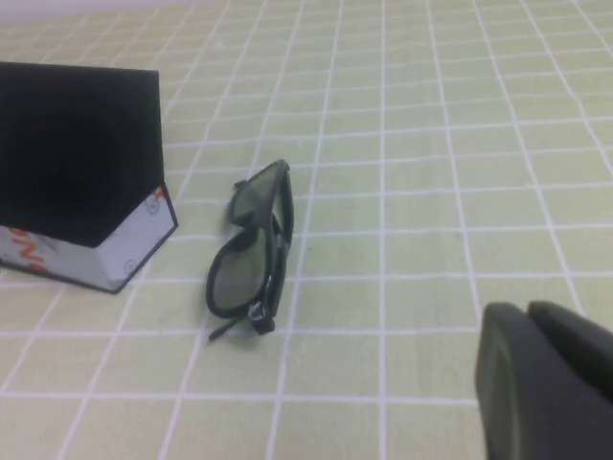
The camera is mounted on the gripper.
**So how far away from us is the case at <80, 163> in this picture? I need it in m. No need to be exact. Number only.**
0.36

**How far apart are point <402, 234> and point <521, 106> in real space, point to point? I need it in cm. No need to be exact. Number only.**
17

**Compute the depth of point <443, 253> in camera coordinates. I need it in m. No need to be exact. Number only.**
0.33

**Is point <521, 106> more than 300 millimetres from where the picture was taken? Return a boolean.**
true

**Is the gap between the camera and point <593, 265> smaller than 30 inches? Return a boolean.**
true

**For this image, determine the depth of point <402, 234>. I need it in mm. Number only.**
348

